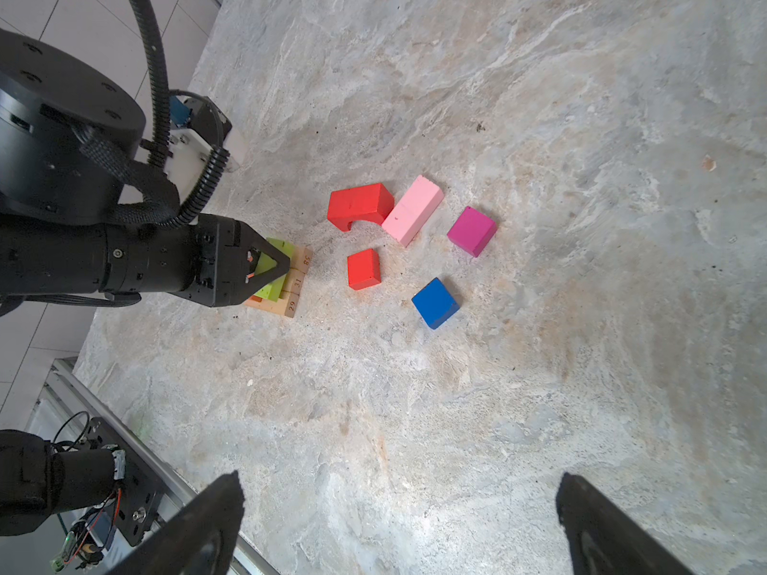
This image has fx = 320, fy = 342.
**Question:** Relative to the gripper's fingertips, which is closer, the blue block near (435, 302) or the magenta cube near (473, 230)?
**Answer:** blue block

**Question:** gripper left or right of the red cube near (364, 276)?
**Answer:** right

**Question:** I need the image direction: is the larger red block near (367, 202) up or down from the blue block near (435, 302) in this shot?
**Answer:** up

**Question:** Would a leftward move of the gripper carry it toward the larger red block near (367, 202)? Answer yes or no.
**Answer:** yes

